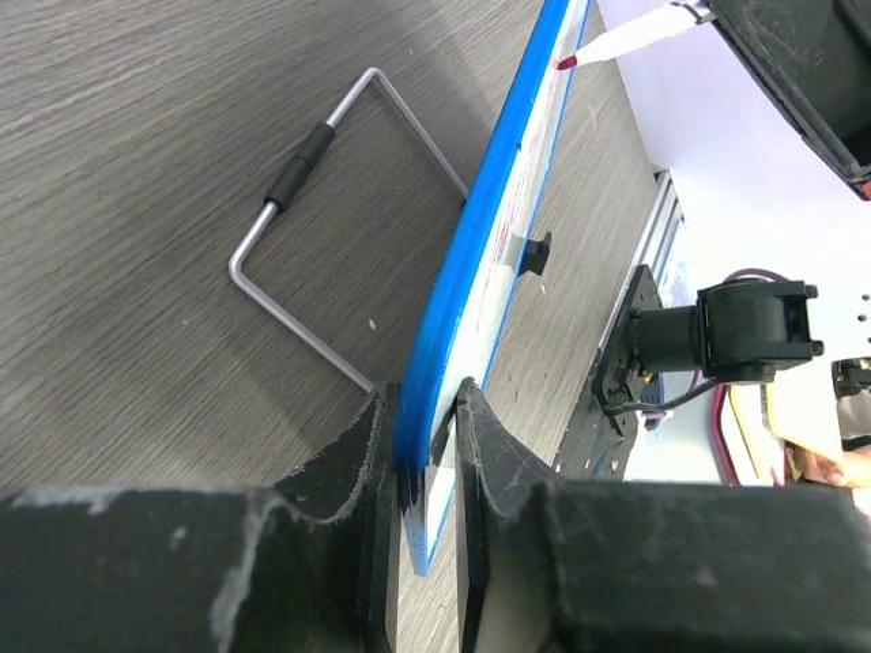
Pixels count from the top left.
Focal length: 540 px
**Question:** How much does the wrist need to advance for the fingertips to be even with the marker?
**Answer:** 0.100 meters in the pointing direction.

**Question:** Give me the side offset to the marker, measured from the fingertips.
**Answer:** Should be 0.079 meters right.

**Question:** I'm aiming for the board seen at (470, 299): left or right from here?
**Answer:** It's right for the board.

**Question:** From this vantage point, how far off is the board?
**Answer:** Approximately 0.110 meters.

